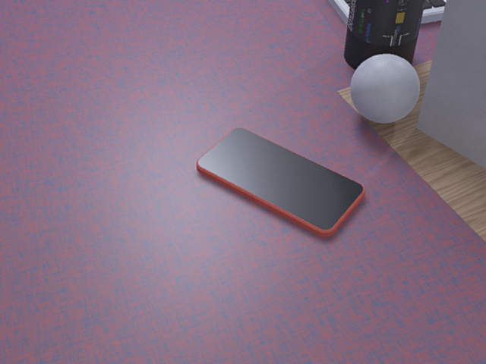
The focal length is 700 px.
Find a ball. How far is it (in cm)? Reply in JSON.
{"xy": [385, 88], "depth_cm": 65.2}
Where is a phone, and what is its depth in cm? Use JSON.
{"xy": [282, 180], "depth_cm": 63.0}
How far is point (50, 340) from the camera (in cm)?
52.2
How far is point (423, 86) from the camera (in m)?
0.742
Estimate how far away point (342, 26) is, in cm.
82.4
